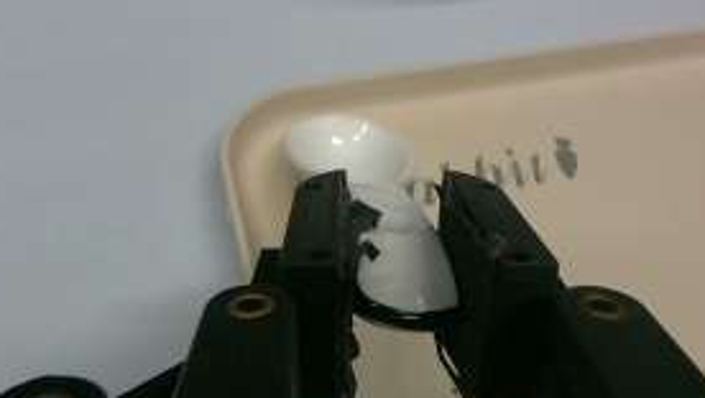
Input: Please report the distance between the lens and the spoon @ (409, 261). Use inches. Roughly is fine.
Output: Somewhere near 4 inches.
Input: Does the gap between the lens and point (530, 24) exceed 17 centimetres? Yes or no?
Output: Yes
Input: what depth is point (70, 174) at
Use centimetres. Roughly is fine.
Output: Depth: 19 centimetres.
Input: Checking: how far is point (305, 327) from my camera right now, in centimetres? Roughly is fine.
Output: About 8 centimetres.
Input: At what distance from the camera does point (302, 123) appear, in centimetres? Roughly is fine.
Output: The depth is 20 centimetres.
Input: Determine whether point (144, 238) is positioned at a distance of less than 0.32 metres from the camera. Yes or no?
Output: Yes
